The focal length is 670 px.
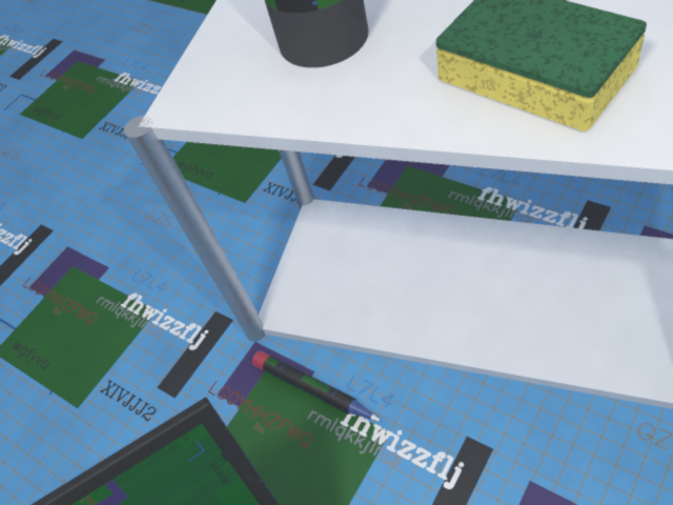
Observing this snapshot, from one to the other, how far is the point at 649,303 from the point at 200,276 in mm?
421

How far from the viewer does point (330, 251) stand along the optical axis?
25.83 inches

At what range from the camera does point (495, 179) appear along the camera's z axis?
684 mm

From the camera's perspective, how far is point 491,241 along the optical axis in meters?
0.628

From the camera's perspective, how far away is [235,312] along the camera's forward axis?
58.3 cm

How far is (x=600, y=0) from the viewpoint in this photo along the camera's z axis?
1.335 ft

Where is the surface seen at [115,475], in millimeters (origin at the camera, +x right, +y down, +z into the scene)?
(-119, 119, 358)

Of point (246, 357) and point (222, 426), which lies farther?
point (246, 357)

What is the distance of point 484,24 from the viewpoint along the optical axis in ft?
1.204

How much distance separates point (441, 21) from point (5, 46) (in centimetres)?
83.4

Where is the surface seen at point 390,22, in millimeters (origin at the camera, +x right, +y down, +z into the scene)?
(35, -149, 433)

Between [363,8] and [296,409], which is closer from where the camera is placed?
[363,8]

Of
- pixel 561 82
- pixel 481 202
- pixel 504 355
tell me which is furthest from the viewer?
pixel 481 202

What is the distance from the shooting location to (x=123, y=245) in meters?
0.726

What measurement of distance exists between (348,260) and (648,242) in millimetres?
273

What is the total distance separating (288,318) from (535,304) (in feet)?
0.730

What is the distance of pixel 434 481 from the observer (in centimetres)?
51.9
